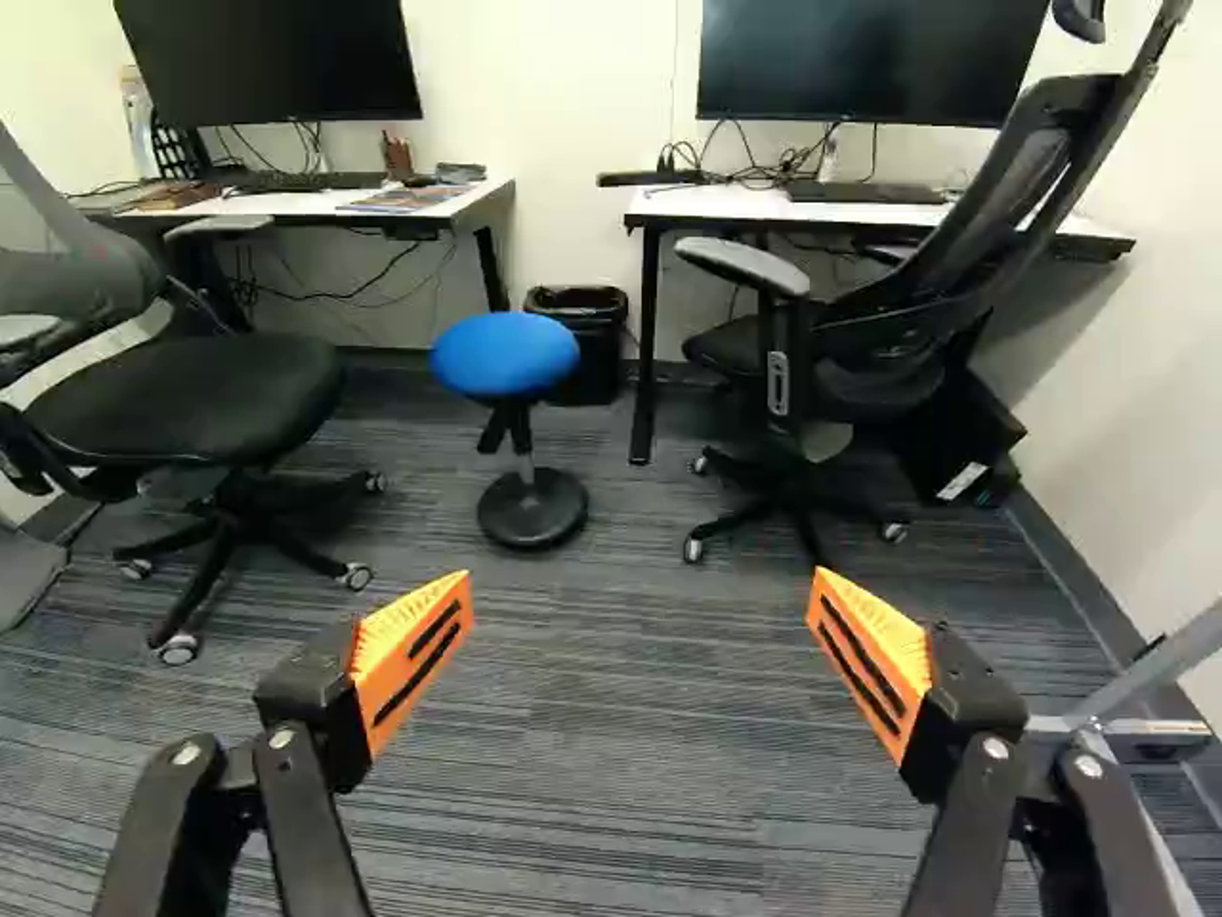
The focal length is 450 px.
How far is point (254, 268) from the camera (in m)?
1.85
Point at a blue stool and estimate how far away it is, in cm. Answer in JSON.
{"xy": [503, 358], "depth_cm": 92.8}
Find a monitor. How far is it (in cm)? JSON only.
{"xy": [892, 62], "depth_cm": 114.9}
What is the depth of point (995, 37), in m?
1.06
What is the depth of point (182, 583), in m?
1.19
